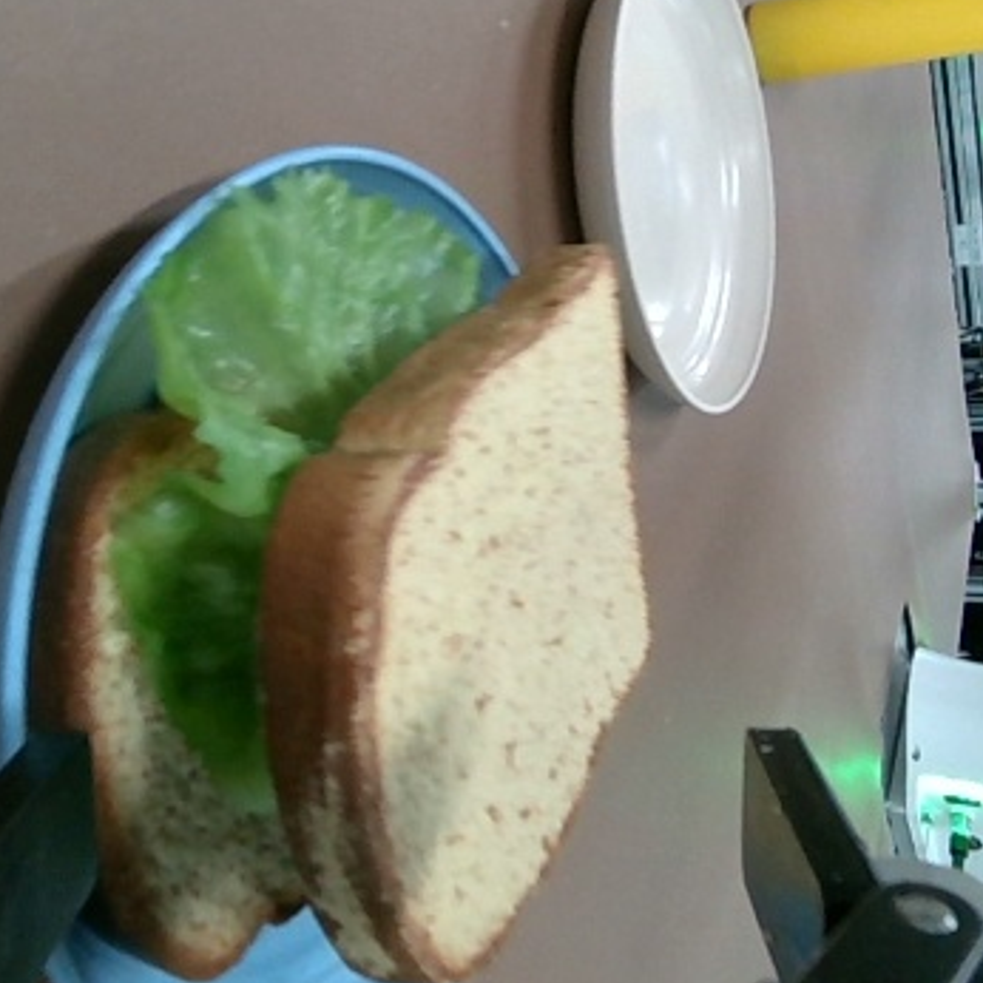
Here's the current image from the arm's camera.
Is the blue plate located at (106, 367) right of the gripper or left of it? Answer: Left
Work out how far left or right the slice located at (455, 595) is from the claw. Roughly is fine. Answer: 4 mm right
Compute the distance along the gripper's forward axis from the finger tips to the blue plate. Roughly is fine. Answer: 23 mm
Along the direction of approach, how far does the slice located at (455, 595) lie ahead of the tips? Roughly is fine. Answer: 26 mm
